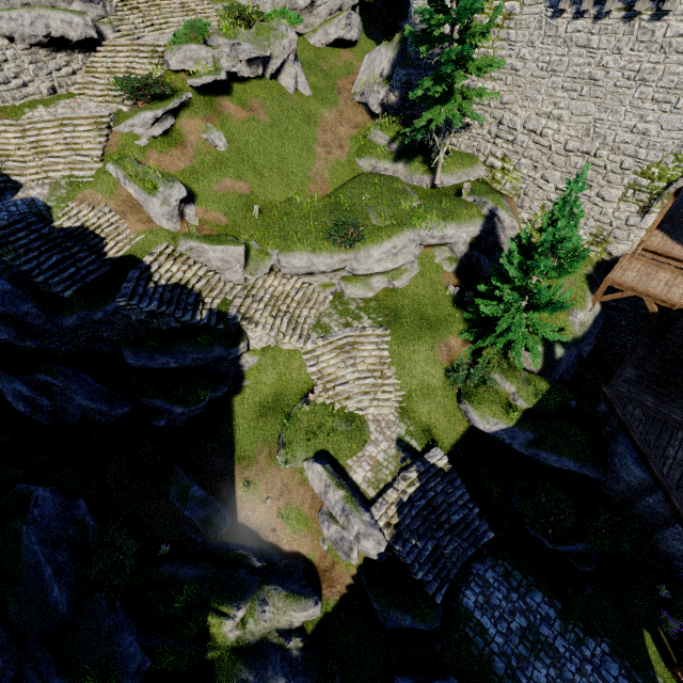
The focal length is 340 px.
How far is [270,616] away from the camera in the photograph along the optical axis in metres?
11.7

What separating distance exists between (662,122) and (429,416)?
15319 millimetres

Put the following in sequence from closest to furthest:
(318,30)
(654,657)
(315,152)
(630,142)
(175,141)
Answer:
1. (654,657)
2. (630,142)
3. (175,141)
4. (315,152)
5. (318,30)

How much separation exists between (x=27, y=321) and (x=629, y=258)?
26299 mm

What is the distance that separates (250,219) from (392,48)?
537 inches

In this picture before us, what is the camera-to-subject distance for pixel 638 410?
13.7m

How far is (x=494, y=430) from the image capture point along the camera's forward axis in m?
14.7

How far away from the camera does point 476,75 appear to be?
14828 mm

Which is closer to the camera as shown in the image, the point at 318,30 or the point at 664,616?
the point at 664,616

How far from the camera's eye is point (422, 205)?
17.6m

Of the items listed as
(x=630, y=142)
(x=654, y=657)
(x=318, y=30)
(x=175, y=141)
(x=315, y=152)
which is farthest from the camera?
(x=318, y=30)

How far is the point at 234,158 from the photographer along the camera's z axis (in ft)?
59.2

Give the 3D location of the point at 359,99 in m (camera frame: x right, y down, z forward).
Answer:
(1.12, -15.39, 21.75)

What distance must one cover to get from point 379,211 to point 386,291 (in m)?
4.06

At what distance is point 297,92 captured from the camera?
2084 centimetres

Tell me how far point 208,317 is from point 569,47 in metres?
19.3

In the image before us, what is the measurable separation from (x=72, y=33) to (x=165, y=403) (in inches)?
759

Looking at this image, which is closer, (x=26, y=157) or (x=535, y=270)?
(x=535, y=270)

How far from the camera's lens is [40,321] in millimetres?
12984

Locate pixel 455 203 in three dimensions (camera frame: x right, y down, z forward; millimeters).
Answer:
(5798, -7050, 17422)

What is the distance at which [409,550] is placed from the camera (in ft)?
42.2

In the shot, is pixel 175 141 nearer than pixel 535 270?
No

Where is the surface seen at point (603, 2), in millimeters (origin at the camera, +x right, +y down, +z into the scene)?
(10099, -13061, 13164)
